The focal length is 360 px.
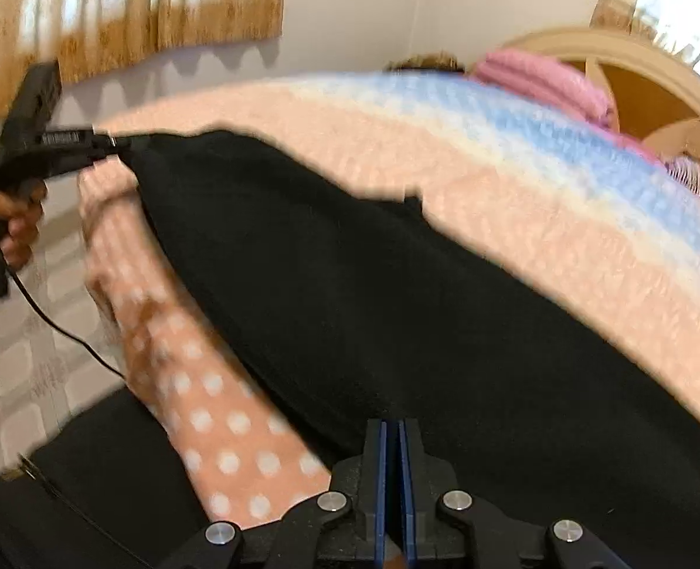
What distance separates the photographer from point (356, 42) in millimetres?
1772

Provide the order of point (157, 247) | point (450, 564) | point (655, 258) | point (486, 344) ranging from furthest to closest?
point (655, 258), point (157, 247), point (486, 344), point (450, 564)

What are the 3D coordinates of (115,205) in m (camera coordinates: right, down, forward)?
(-0.241, -0.088, 0.308)

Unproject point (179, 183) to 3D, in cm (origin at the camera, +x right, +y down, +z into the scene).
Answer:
(-14.1, -8.7, 26.9)

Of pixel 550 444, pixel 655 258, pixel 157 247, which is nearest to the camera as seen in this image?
pixel 550 444

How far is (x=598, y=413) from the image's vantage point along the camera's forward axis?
0.438ft

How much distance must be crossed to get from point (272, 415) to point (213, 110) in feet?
1.93

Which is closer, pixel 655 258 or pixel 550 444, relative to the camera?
pixel 550 444

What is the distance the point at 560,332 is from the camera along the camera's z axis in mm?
172

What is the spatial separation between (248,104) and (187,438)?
0.61 metres

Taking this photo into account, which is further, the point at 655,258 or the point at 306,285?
the point at 655,258

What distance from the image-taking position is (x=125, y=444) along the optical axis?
0.669 ft

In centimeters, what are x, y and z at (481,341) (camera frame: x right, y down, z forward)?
(6.5, 2.7, 16.9)

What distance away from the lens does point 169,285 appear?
224mm

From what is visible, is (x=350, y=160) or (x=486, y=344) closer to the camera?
(x=486, y=344)

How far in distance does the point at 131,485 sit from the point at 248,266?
0.536 feet

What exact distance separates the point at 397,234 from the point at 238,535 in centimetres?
18.8

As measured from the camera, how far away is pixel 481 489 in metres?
0.12

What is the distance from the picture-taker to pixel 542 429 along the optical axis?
13.2cm

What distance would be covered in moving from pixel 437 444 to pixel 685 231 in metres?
0.67

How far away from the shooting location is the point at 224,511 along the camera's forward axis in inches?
4.97

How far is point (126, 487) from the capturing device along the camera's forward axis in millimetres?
175

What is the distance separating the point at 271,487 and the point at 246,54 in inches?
72.73
